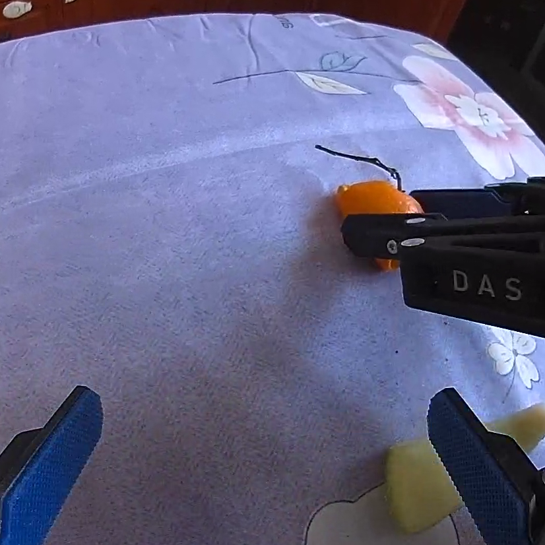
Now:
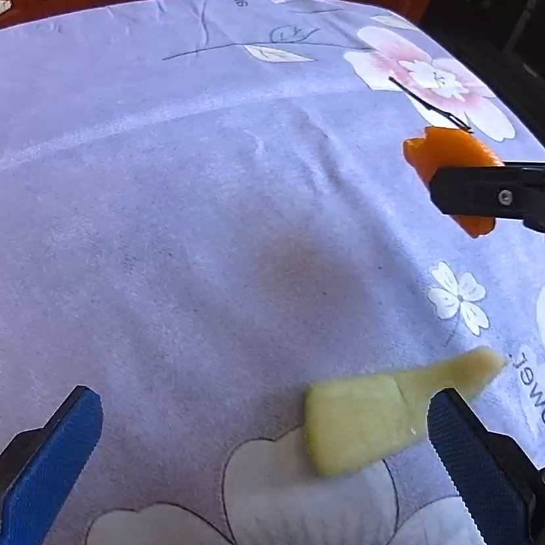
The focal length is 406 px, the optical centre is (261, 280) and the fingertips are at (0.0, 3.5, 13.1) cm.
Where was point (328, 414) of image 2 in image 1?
[406, 475]
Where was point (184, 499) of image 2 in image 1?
out of view
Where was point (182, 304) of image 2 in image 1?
[259, 364]
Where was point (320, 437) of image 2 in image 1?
[399, 498]
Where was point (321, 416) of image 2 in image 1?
[400, 477]
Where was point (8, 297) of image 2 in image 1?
[64, 349]
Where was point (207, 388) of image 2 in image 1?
[289, 452]
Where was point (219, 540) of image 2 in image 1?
out of view
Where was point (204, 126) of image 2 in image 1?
[266, 163]
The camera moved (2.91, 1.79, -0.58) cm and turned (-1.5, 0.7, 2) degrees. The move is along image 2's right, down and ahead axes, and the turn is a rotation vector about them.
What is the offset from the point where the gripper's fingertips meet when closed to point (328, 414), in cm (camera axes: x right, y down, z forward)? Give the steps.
Match in image 1: (406, 475)
Lens distortion: too large to triangulate
Estimated depth: about 13.5 cm
Right of the camera: about 2.3 cm
Down from the camera: about 4.6 cm
From the fingertips = (right, down, depth) - fingertips = (2.3, 4.6, 13.5) - (0.0, 3.5, 13.1) = (2.3, 1.1, 0.4) cm
Would closing now pinch that exact spot? maybe
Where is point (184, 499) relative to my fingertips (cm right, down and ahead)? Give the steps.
Match in image 1: out of view, so can't triangulate
Estimated depth: about 11.8 cm
Right of the camera: about -2.5 cm
Down from the camera: about 7.2 cm
From the fingertips = (right, down, depth) - fingertips = (-2.5, 7.2, 11.8) - (0.0, 3.5, 13.1) = (-2.5, 3.7, -1.3) cm
Would closing now pinch that exact spot? no
